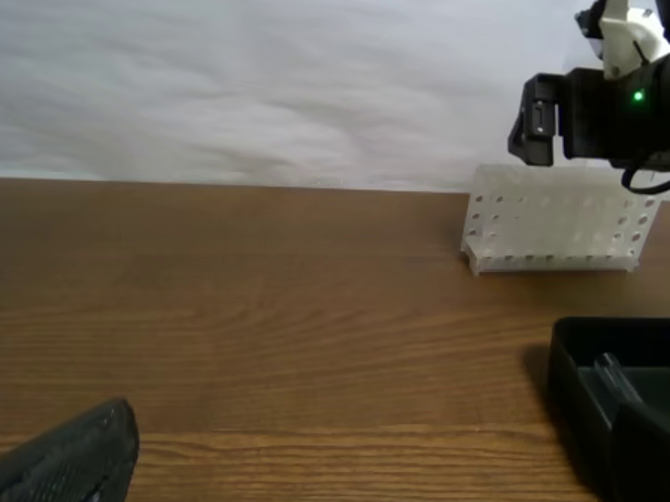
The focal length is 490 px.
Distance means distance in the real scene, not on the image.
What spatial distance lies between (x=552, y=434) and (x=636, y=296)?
0.710 ft

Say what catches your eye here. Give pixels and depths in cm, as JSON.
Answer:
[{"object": "rack", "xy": [560, 227], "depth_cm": 45.1}]

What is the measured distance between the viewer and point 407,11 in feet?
1.735

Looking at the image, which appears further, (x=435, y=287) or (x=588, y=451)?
(x=435, y=287)

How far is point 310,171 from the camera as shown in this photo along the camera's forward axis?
0.629m

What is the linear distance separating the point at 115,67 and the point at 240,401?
0.429 m

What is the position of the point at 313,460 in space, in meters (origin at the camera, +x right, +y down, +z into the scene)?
(-0.012, 0.125, 0.288)

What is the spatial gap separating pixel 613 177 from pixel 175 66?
0.480 meters

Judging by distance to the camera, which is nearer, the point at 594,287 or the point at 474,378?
the point at 474,378

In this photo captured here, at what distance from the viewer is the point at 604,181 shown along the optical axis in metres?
0.432

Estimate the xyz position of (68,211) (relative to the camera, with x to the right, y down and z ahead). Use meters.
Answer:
(-0.292, -0.044, 0.553)

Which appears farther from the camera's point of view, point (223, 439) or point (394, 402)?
point (394, 402)

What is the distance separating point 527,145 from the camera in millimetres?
361

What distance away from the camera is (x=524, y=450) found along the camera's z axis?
0.295m

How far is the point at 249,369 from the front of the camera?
0.353m

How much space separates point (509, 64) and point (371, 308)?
0.351m

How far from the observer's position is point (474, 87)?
0.572m

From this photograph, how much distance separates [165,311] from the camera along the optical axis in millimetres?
407
